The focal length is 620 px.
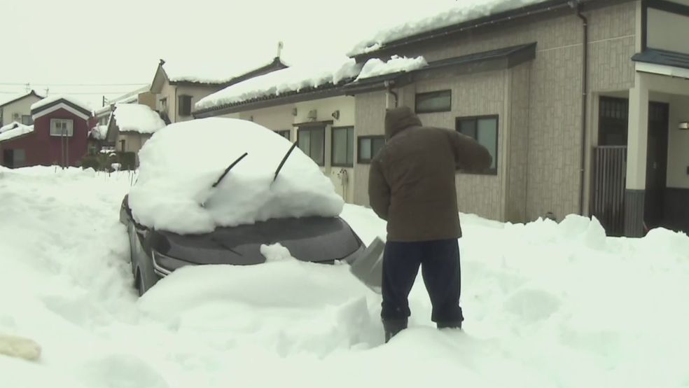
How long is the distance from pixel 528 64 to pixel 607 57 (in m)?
1.41

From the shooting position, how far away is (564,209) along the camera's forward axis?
946 centimetres

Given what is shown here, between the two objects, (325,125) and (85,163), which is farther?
(85,163)

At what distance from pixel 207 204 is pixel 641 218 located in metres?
6.36

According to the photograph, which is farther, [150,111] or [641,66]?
[150,111]

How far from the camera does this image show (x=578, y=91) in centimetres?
919

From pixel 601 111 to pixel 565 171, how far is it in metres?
1.02

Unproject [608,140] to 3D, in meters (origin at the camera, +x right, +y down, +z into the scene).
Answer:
(4.01, -0.81, 9.44)

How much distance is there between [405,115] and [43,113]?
31.5 meters

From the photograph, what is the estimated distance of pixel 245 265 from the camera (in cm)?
426

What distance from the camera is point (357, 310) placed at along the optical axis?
3903 millimetres

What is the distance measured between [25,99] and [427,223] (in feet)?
125

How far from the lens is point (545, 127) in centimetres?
976

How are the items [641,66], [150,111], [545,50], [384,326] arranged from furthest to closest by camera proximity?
[150,111] > [545,50] > [641,66] > [384,326]

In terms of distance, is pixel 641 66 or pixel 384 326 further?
pixel 641 66

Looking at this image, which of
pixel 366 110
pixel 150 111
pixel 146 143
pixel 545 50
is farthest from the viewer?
pixel 150 111

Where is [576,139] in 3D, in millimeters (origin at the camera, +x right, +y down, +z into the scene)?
(3470, -810, 9270)

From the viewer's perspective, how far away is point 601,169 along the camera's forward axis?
9039 millimetres

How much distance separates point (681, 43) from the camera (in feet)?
29.3

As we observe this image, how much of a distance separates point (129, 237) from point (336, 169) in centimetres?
911

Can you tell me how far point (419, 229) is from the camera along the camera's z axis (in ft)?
12.0

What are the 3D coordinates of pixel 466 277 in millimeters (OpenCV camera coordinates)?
(1095, 751, 5539)

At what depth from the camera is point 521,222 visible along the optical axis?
395 inches
